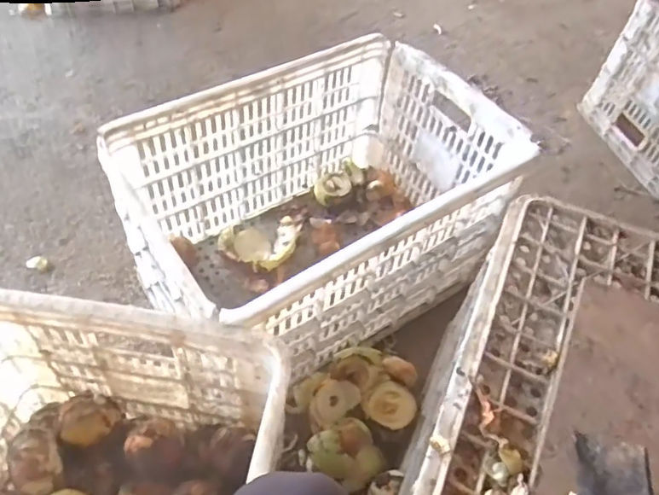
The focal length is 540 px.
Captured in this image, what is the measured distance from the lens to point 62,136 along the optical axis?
1.017 meters

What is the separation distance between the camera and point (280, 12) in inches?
54.04

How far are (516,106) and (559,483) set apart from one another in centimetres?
99.2

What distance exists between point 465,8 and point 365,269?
1.106 meters

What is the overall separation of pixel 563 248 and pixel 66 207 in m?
0.779

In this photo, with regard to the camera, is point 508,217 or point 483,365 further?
point 508,217

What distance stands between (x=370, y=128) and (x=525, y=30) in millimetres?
749

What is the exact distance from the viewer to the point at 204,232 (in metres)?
0.884

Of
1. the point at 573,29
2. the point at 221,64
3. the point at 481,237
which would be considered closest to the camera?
the point at 481,237

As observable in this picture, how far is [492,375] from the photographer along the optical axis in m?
0.486

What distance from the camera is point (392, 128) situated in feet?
3.095

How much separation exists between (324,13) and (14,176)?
0.868 metres

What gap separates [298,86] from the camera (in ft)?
2.679

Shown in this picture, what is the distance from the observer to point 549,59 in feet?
4.487

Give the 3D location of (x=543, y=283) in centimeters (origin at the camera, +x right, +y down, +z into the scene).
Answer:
(22.3, 3.8, 57.1)

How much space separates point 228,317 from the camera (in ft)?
1.703

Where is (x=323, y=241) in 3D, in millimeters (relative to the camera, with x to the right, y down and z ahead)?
(-11, -11, 920)

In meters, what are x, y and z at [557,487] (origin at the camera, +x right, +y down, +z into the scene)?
(0.173, 0.182, 0.415)

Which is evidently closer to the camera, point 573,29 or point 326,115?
point 326,115

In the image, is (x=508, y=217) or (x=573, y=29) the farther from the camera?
(x=573, y=29)

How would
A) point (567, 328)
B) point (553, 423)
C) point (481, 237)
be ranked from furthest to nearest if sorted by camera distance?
point (481, 237), point (567, 328), point (553, 423)

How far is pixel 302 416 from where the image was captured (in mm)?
687
